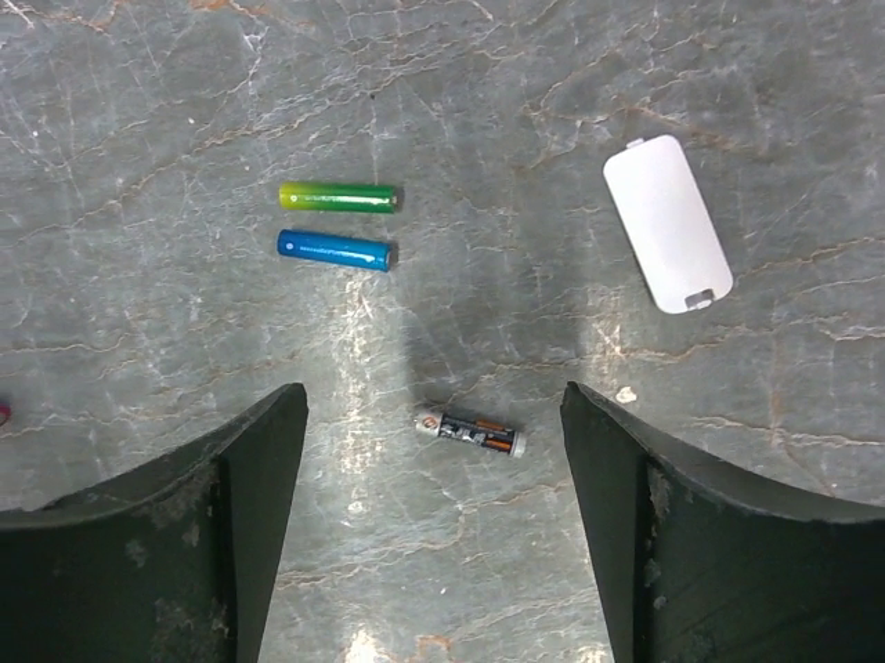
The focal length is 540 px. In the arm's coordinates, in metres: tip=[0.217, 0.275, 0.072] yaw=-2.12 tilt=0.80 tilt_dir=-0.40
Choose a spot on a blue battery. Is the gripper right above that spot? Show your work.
Blue battery: at (321, 247)
Spot straight below the gripper: (457, 363)
Error right in the picture ≈ -0.048 m
Error up in the picture ≈ 0.044 m
Picture right, in the arm's axes = (cos(yaw), sin(yaw)) = (cos(-2.12), sin(-2.12)) = (-0.522, -0.853)
Picture up, in the arm's axes = (-sin(yaw), cos(yaw)) = (0.853, -0.522)
Move = error right * picture right + error up * picture up = -0.048 * (-0.522, -0.853) + 0.044 * (0.853, -0.522) = (0.063, 0.018) m
New position = tip + move = (0.217, 0.275) + (0.063, 0.018) = (0.280, 0.293) m
Length of the move = sqrt(0.063^2 + 0.018^2) = 0.066 m
Lined up (within 0.02 m)? 0.066 >= 0.02, so no
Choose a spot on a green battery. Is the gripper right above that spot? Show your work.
Green battery: at (379, 199)
Spot straight below the gripper: (457, 363)
Error right in the picture ≈ -0.026 m
Error up in the picture ≈ 0.062 m
Picture right, in the arm's axes = (cos(yaw), sin(yaw)) = (cos(-2.12), sin(-2.12)) = (-0.522, -0.853)
Picture up, in the arm's axes = (-sin(yaw), cos(yaw)) = (0.853, -0.522)
Move = error right * picture right + error up * picture up = -0.026 * (-0.522, -0.853) + 0.062 * (0.853, -0.522) = (0.066, -0.010) m
New position = tip + move = (0.217, 0.275) + (0.066, -0.010) = (0.283, 0.265) m
Length of the move = sqrt(0.066^2 + (-0.010)^2) = 0.067 m
Lined up (within 0.02 m)? 0.067 >= 0.02, so no
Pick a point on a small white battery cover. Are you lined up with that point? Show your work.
Small white battery cover: at (665, 217)
Spot straight below the gripper: (457, 363)
Error right in the picture ≈ 0.075 m
Error up in the picture ≈ 0.053 m
Picture right, in the arm's axes = (cos(yaw), sin(yaw)) = (cos(-2.12), sin(-2.12)) = (-0.522, -0.853)
Picture up, in the arm's axes = (-sin(yaw), cos(yaw)) = (0.853, -0.522)
Move = error right * picture right + error up * picture up = 0.075 * (-0.522, -0.853) + 0.053 * (0.853, -0.522) = (0.006, -0.092) m
New position = tip + move = (0.217, 0.275) + (0.006, -0.092) = (0.223, 0.183) m
Length of the move = sqrt(0.006^2 + (-0.092)^2) = 0.092 m
Lined up (within 0.02 m)? 0.092 >= 0.02, so no
